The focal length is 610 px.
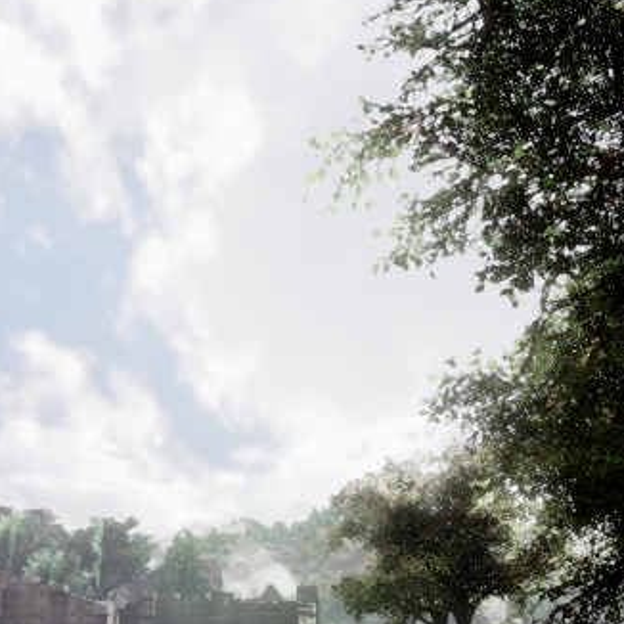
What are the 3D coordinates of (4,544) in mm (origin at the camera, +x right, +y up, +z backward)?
(-33771, -25407, -61037)

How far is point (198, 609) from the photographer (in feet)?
109

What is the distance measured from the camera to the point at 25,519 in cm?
6543

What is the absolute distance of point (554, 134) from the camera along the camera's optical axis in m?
3.99

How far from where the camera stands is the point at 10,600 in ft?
81.8

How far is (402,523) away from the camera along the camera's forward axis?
72.5 ft

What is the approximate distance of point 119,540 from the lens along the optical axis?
218 feet

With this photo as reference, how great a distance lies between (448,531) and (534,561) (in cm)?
385

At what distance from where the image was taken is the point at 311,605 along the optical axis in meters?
30.4

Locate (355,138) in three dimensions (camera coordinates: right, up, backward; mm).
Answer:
(272, 1184, -4598)

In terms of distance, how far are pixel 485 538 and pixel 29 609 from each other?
1997 cm

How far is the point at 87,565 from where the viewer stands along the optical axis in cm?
6447

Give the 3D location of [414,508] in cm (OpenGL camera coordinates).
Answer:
(363, -710, -2180)

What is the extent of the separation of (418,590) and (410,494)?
3583 mm

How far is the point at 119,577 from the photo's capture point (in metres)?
64.3
